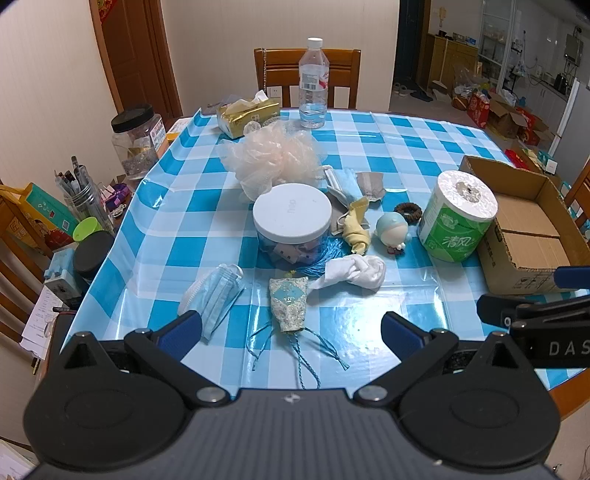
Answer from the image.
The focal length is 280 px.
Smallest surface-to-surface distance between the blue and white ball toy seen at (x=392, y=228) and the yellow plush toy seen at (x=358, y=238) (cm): 1.0
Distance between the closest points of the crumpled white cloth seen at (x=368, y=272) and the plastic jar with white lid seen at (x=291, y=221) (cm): 2.1
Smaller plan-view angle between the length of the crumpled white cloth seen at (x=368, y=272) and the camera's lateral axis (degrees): 5
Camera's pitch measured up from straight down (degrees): 40
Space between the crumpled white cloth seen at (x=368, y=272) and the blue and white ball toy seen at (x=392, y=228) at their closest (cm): 4.0
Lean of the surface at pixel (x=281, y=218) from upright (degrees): 90
